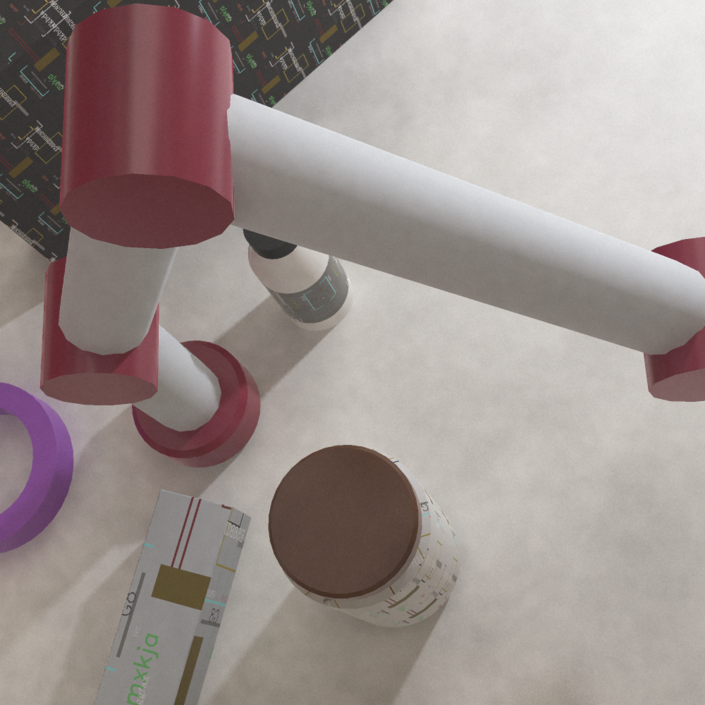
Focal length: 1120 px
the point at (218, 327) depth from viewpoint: 29 in
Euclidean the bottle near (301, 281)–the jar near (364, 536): 7 in
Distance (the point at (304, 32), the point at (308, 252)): 7 in
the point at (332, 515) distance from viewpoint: 21 in
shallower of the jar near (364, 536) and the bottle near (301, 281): the jar
